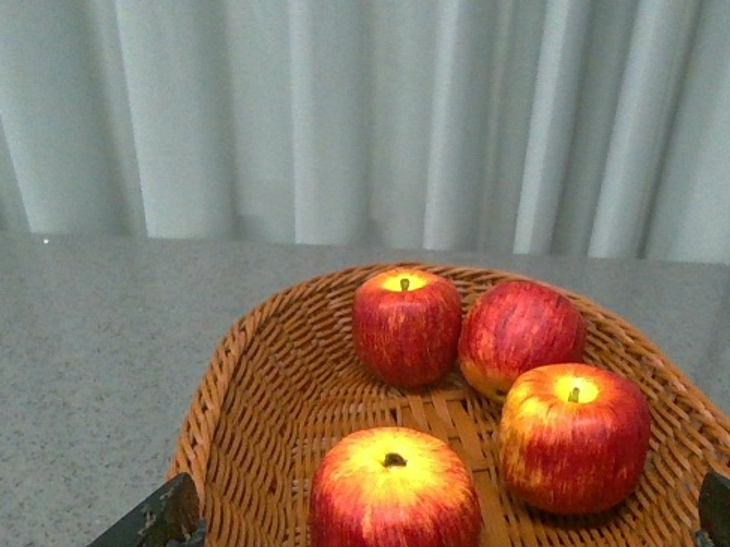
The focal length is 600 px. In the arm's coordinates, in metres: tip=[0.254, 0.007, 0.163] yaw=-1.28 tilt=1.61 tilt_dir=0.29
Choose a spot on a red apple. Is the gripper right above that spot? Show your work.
Red apple: pixel (393, 501)
Where the gripper would land: below the picture
Offset right in the picture ≈ -0.002 m
Offset up in the picture ≈ 0.083 m
Picture right, in the arm's axes = (cos(yaw), sin(yaw)) = (cos(-1.28), sin(-1.28)) = (0.287, -0.958)
Picture up, in the arm's axes = (-sin(yaw), cos(yaw)) = (0.958, 0.287)
Move = offset right × picture right + offset up × picture up = -0.002 × (0.287, -0.958) + 0.083 × (0.958, 0.287) = (0.079, 0.026) m
New position = tip + move = (0.254, 0.007) + (0.079, 0.026) = (0.333, 0.033) m
Distance to move = √(0.079² + 0.026²) = 0.083 m
Lined up (within 0.02 m)? 0.083 ≥ 0.02, so no
